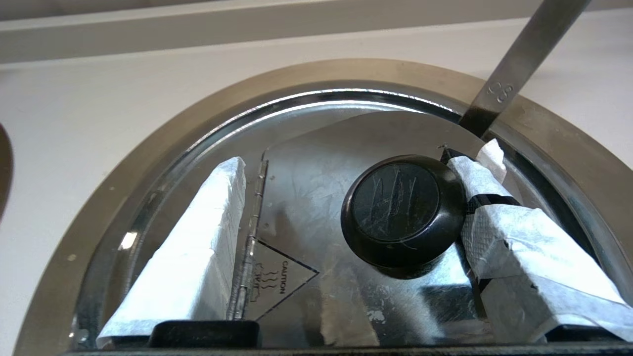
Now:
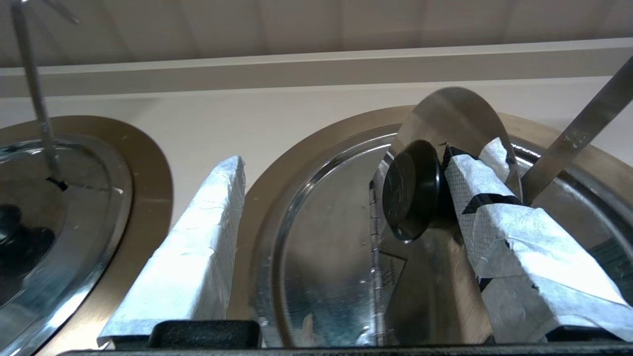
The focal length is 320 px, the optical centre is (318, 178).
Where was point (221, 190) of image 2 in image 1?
on the gripper
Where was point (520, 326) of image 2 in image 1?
on the gripper
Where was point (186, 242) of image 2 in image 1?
on the gripper
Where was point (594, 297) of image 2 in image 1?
on the gripper
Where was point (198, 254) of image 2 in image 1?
on the gripper
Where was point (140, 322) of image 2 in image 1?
on the gripper
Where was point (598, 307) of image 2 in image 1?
on the gripper
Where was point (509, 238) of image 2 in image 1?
on the gripper
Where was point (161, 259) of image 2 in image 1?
on the gripper
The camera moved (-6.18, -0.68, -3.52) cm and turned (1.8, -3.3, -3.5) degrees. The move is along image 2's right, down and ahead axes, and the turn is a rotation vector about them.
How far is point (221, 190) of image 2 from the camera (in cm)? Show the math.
In image 1: it moves with the camera, so can't triangulate
Depth by eye ≈ 9.6 cm
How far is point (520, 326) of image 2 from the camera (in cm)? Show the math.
In image 1: it moves with the camera, so can't triangulate
Depth by eye ≈ 6.8 cm
